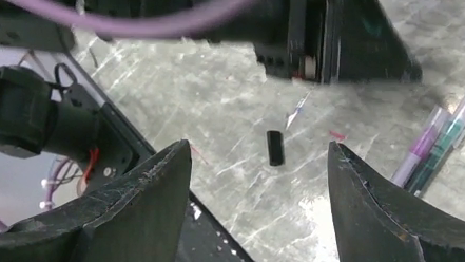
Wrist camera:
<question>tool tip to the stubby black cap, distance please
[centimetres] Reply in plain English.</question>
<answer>That's about 22.2 centimetres.</answer>
